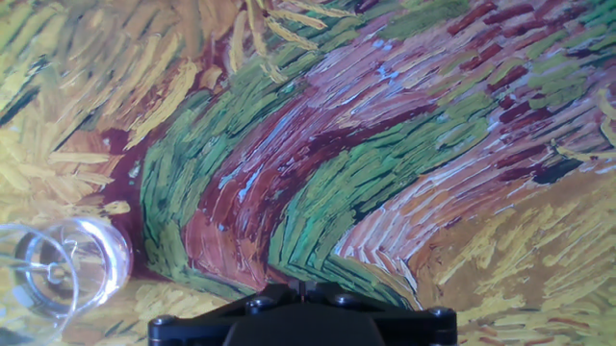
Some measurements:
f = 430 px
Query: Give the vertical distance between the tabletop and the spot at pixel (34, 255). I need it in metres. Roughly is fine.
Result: It's 0.02 meters up.
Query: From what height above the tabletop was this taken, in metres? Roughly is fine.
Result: It's 0.43 meters up.
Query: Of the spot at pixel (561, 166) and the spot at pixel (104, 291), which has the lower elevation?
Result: The spot at pixel (561, 166) is lower.
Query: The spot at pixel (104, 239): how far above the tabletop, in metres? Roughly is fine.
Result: It's 0.03 meters up.
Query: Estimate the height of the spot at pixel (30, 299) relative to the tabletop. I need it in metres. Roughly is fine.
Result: It's 0.04 meters up.
